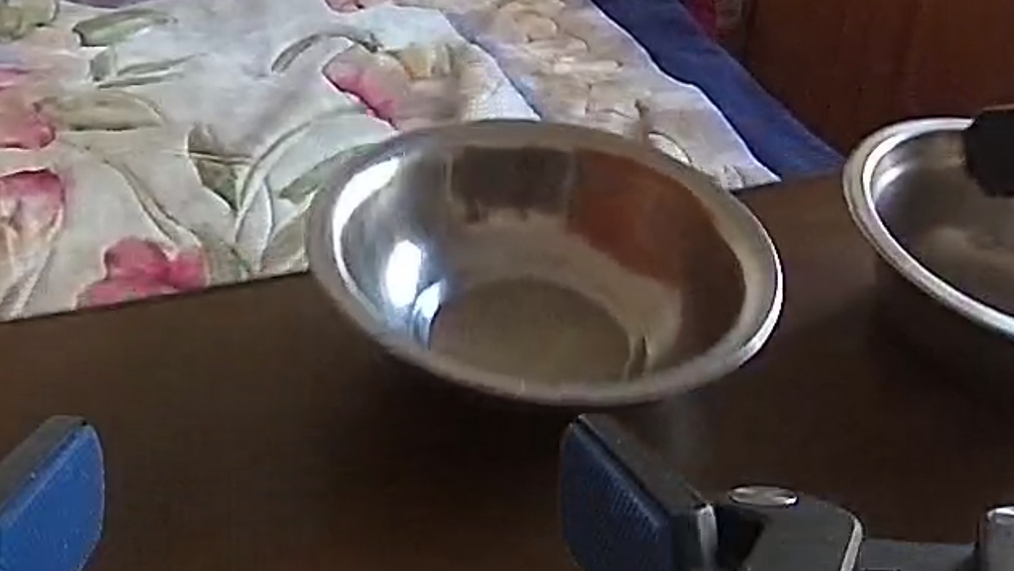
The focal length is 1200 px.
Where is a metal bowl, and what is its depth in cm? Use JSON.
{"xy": [555, 266], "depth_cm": 36.8}
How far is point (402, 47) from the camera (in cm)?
115.4
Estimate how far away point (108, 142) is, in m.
0.99
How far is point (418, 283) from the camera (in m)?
0.35
